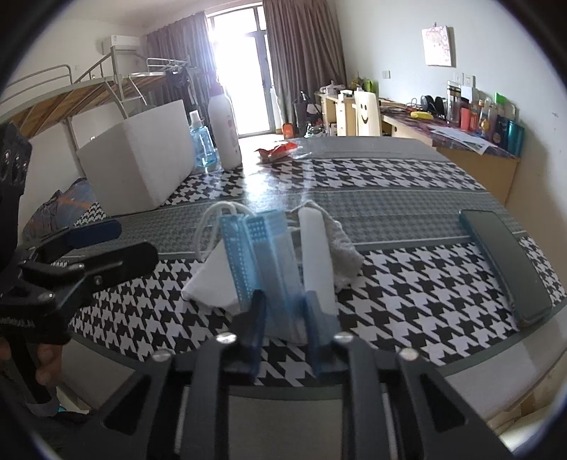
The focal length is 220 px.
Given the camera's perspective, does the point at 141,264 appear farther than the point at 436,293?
No

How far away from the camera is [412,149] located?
39.8 centimetres

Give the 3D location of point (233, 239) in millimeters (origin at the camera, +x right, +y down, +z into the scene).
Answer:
(-25, -1, 108)

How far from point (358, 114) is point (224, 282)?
1.291 metres

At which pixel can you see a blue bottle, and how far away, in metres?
[200,141], 0.405 metres

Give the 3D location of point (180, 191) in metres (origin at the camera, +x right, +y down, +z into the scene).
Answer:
(-0.183, -0.088, 0.350)

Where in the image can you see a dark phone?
(506, 262)

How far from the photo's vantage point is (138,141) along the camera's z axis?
0.804ft

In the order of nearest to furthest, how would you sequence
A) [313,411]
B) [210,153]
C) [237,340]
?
[237,340]
[313,411]
[210,153]

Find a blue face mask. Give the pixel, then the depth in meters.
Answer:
(263, 254), 0.105 meters

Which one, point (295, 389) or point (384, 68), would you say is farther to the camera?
point (384, 68)

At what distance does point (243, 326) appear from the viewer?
86 millimetres

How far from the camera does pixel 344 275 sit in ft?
0.545

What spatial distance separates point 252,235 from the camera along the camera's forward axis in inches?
4.09

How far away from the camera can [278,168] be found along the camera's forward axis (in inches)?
14.06

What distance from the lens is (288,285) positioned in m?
0.109

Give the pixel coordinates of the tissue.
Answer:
[208,283]

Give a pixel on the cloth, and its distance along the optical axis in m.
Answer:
(343,247), 0.172 m

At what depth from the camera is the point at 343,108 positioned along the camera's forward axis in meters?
1.491

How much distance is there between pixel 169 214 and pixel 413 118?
998 mm

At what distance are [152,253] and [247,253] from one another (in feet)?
0.169

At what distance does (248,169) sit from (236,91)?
374.4cm
